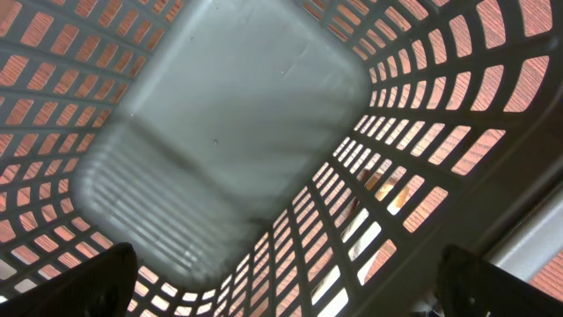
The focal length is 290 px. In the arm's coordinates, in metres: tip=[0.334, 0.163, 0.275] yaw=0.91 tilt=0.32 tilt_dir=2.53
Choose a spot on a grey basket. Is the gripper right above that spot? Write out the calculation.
Grey basket: at (452, 132)
Going straight down, the gripper lands at: (285, 158)
Offset right in the picture ≈ 0.098 m
Offset up in the picture ≈ 0.040 m
Picture right, in the arm's axes = (cos(yaw), sin(yaw)) = (cos(0.91), sin(0.91)) = (0.614, 0.790)
Picture up, in the arm's axes = (-sin(yaw), cos(yaw)) = (-0.790, 0.614)
Move = offset right × picture right + offset up × picture up = 0.098 × (0.614, 0.790) + 0.040 × (-0.790, 0.614) = (0.029, 0.102) m
Goal = tip + move = (0.334, 0.163) + (0.029, 0.102) = (0.363, 0.265) m
Length of the move = √(0.029² + 0.102²) = 0.106 m
Lined up (within 0.02 m)? 0.106 ≥ 0.02, so no
